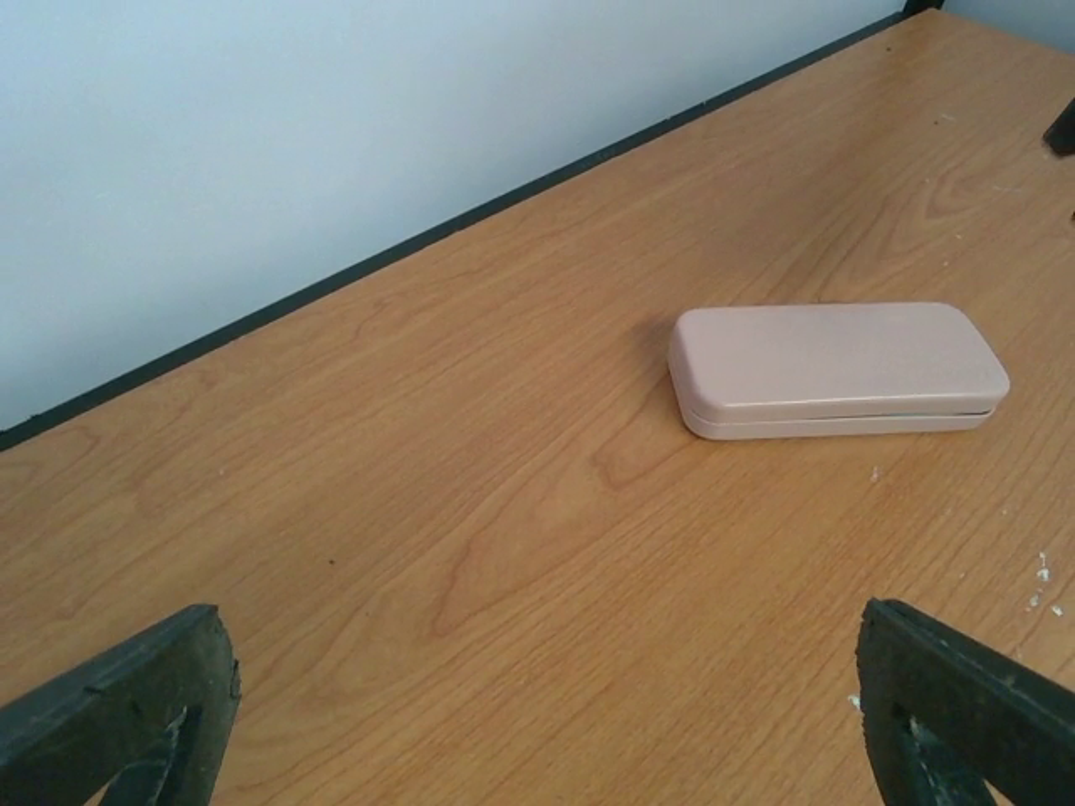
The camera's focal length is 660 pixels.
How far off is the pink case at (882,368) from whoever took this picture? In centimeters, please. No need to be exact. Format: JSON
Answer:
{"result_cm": 33}
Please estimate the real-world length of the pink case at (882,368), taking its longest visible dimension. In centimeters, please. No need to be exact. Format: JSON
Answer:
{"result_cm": 17}
